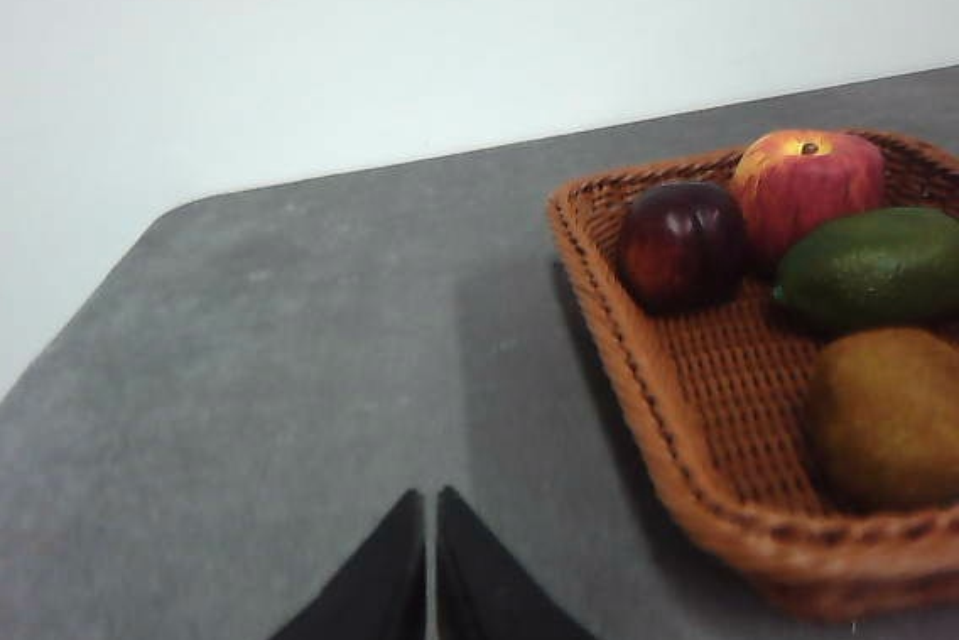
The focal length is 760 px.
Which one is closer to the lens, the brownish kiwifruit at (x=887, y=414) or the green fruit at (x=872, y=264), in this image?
the brownish kiwifruit
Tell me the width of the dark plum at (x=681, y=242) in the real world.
0.061 m
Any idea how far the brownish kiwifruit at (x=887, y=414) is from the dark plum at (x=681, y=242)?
0.136 m
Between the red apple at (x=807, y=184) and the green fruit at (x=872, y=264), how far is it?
0.058 m
